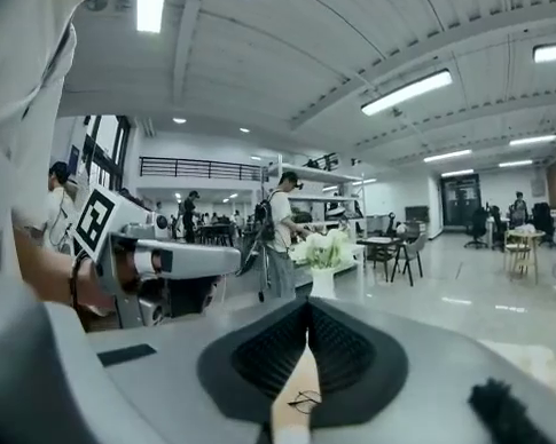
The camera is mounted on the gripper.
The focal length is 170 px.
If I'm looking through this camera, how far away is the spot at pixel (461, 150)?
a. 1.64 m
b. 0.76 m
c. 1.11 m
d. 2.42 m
d. 2.42 m
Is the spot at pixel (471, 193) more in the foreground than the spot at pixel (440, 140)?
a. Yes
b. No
b. No
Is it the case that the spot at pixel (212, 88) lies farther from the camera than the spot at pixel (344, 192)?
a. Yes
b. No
b. No
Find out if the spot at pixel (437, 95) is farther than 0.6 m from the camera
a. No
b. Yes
b. Yes
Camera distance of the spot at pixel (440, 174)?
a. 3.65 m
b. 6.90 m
a. 3.65 m
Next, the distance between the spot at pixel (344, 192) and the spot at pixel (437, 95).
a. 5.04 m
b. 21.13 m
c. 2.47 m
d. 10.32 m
c. 2.47 m
